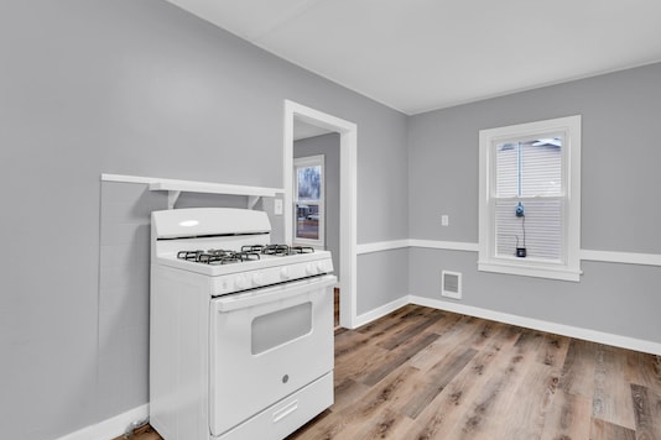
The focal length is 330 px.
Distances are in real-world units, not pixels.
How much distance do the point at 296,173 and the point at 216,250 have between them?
12.9 ft

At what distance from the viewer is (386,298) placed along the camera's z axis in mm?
3943

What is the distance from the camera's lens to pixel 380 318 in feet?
12.4

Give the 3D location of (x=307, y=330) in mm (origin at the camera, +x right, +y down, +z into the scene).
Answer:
(-131, 622, 1890)

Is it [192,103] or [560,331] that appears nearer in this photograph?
[192,103]

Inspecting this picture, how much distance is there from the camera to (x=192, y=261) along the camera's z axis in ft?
5.50

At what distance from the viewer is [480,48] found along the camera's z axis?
101 inches

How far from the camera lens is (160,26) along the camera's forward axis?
6.36ft

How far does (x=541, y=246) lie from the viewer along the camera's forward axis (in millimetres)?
3455

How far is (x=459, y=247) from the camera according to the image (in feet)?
12.8

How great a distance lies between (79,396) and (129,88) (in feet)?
5.34

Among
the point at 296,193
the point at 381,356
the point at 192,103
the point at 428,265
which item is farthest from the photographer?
the point at 296,193

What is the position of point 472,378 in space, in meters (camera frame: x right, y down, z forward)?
(1.03, 1.16, 2.47)

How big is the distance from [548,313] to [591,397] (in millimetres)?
1246

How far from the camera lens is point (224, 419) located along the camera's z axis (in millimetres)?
1495

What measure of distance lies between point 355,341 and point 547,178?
252 centimetres

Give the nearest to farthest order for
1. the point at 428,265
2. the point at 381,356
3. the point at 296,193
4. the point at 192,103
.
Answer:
the point at 192,103 < the point at 381,356 < the point at 428,265 < the point at 296,193

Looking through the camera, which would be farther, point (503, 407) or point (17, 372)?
point (503, 407)

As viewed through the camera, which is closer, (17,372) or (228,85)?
(17,372)

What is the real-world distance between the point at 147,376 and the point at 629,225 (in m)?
3.90

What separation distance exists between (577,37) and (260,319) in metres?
2.89

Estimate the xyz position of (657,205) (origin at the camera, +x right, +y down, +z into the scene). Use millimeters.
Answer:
(2737, -123, 2818)

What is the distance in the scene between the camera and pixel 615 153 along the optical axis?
299cm
